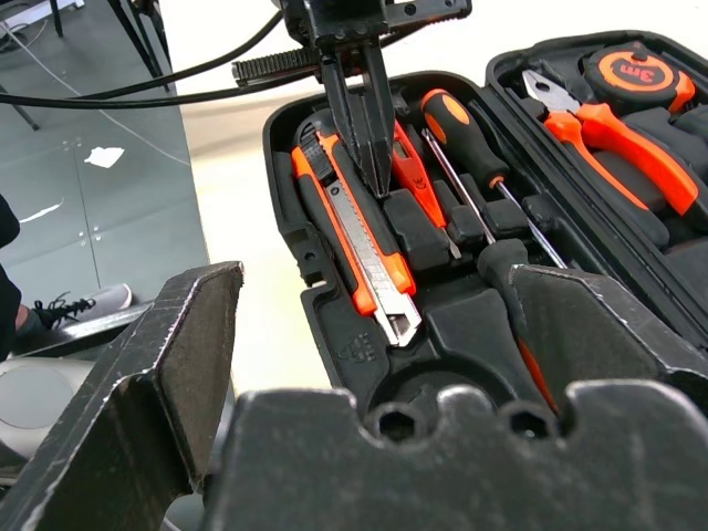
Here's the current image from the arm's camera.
Is the distance from the camera to the surface at 280,211 greater than the distance to the surface at 607,94? Reply YES or NO. NO.
In terms of distance from the camera, by what margin does the surface at 637,70 exceed the surface at 170,490, in centimeters? It's 21.4 centimetres deeper.
In the actual world, the surface at 398,188 is how far from the surface at 248,179, in centimeters? My estimate is 9.7 centimetres.
If you stretched a string from the surface at 637,70 straight to the surface at 607,94, how long would it be, in centimeters? It's about 3.3 centimetres.
Straight-line distance, the surface at 170,490 to the surface at 561,82, in centimeters? Approximately 31.3 centimetres.
